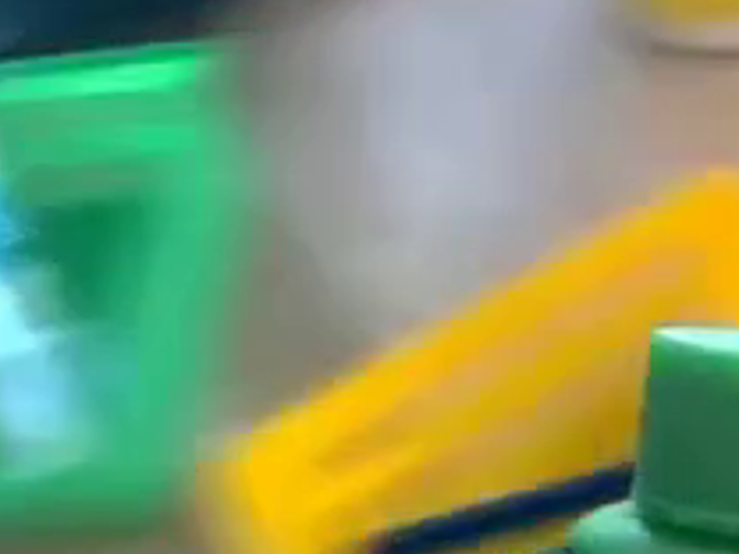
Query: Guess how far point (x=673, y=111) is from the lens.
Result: approximately 37.0 cm
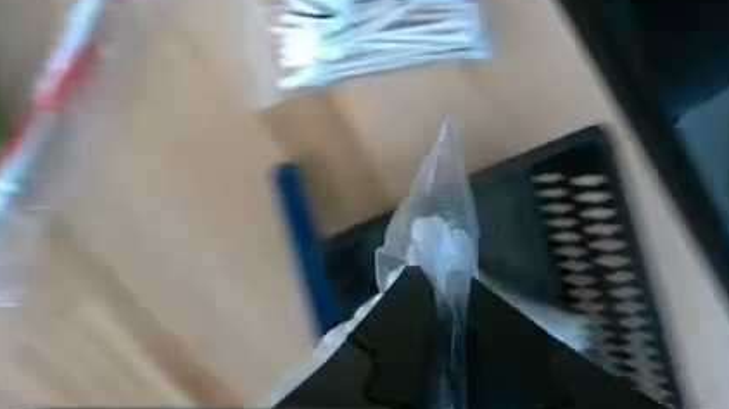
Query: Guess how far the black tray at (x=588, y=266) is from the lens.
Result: approximately 23.9 cm
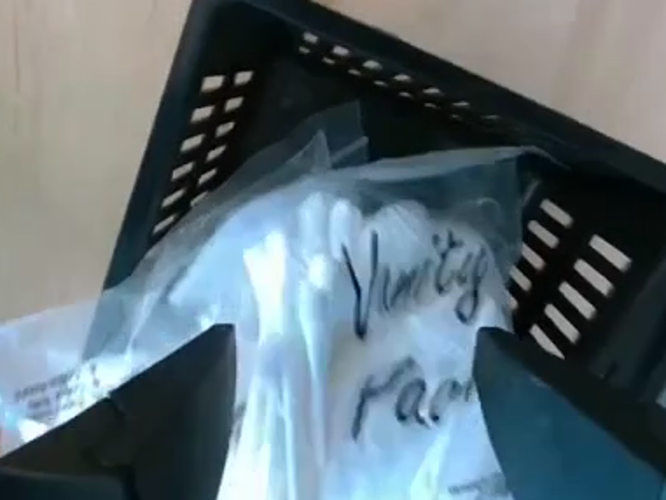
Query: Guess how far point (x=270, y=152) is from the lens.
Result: approximately 16.9 cm
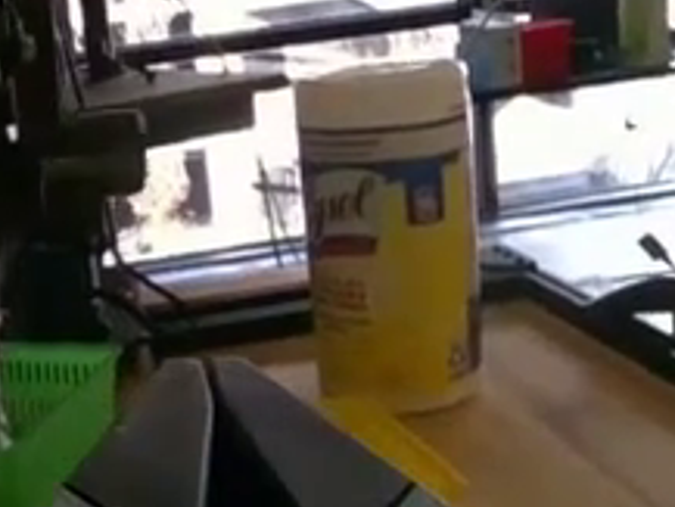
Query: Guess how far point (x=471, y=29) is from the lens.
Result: approximately 252.8 cm
